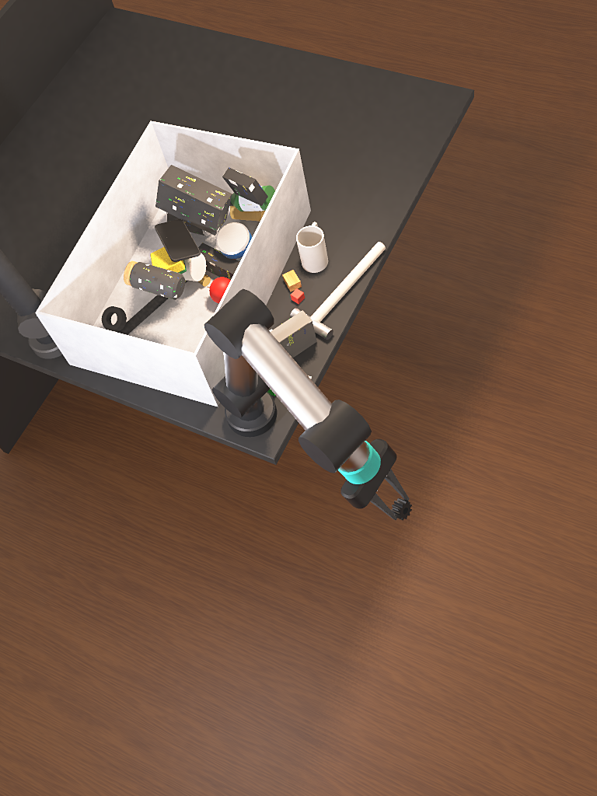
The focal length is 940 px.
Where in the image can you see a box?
(193,200)

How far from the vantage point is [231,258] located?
230.0cm

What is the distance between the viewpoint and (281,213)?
222.4 cm

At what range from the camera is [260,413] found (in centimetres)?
209.2

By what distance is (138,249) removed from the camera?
2429mm

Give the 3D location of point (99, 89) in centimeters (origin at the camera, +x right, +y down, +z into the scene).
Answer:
(-58.1, -90.3, 275.7)

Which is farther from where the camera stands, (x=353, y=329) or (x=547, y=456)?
(x=353, y=329)

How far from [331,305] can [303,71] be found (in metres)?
0.831

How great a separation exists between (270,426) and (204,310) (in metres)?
0.378

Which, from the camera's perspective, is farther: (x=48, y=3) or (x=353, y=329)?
(x=353, y=329)

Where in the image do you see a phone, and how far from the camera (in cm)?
(177, 240), 222.5 cm

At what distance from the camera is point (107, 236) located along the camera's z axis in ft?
7.490

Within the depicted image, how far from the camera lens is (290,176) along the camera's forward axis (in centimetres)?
222.0

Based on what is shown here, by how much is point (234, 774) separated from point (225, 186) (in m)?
1.598

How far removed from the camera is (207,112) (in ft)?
8.682

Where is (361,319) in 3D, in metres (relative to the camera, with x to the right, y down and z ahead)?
(0.222, -0.276, 3.298)

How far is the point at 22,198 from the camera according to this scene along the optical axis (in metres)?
2.580

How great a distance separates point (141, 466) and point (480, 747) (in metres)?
1.367

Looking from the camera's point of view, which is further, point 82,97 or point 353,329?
point 353,329
